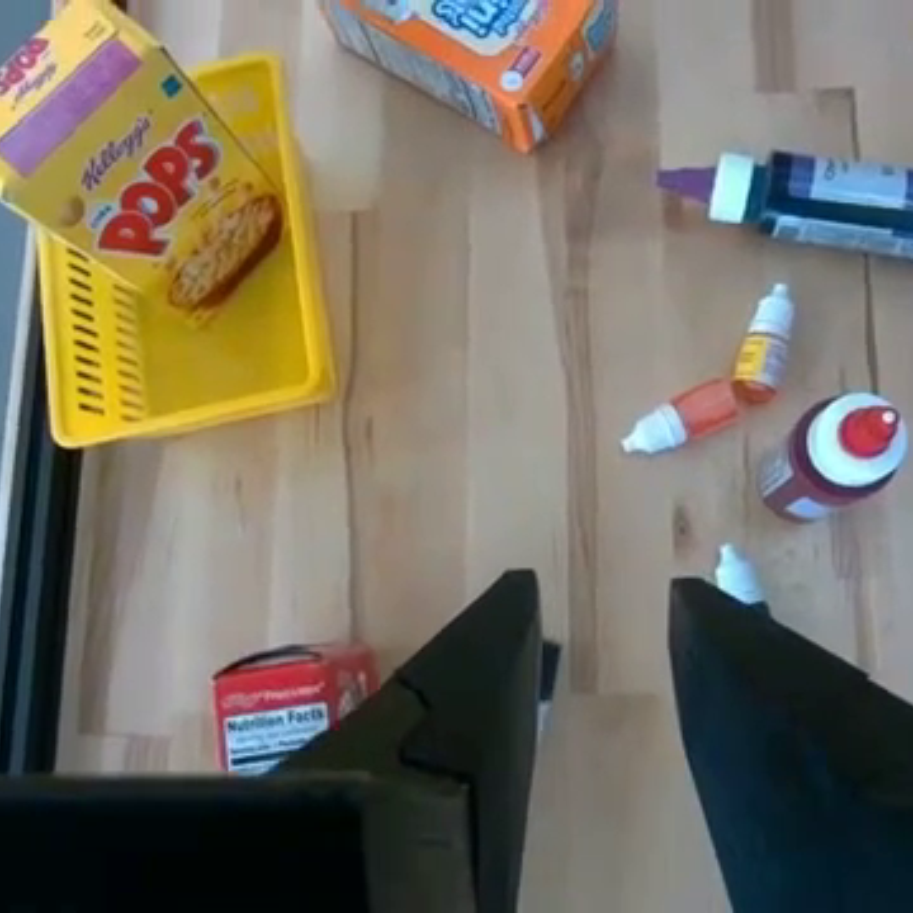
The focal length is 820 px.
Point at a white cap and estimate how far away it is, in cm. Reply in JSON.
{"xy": [734, 173], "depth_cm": 33.7}
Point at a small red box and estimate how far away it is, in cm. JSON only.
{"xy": [287, 688], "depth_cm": 27.7}
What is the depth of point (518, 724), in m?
0.083
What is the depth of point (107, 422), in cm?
34.8
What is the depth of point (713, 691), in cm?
8.6
